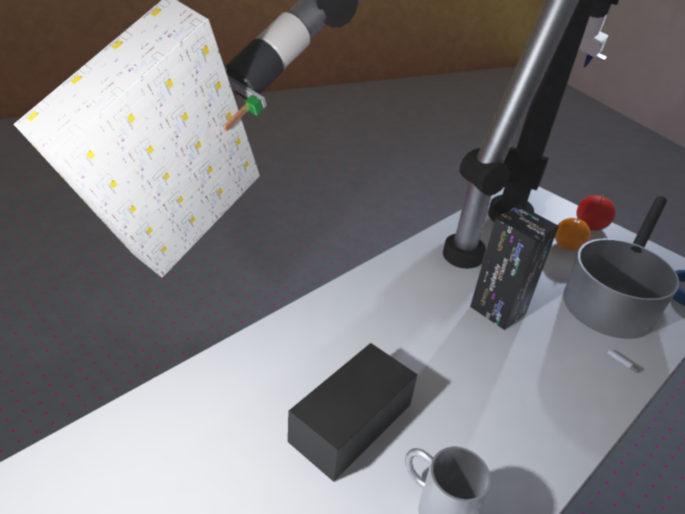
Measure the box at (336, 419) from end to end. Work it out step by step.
Real size ≈ 18.6 cm
Edge pixels: (302, 454), (397, 360)
Size in pixels = √((397 - 302)² + (454 - 360)²) = 134 px
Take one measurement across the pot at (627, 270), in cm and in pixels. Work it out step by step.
Real size ≈ 17.6 cm
Edge pixels: (607, 239), (659, 319)
Size in pixels = √((659 - 607)² + (319 - 239)²) = 95 px
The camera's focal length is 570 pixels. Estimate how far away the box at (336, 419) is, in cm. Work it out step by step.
Depth = focal length · real size / size in pixels = 570 · 18.6 / 134 = 79.1 cm
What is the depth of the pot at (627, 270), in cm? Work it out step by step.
Depth = focal length · real size / size in pixels = 570 · 17.6 / 95 = 105.6 cm
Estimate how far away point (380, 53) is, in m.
3.934
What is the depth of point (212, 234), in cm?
248.8
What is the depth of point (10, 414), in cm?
171.2
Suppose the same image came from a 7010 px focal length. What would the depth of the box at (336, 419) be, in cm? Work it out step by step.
Depth = focal length · real size / size in pixels = 7010 · 18.6 / 134 = 973.0 cm
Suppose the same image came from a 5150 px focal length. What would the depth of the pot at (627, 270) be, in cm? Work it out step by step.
Depth = focal length · real size / size in pixels = 5150 · 17.6 / 95 = 954.1 cm
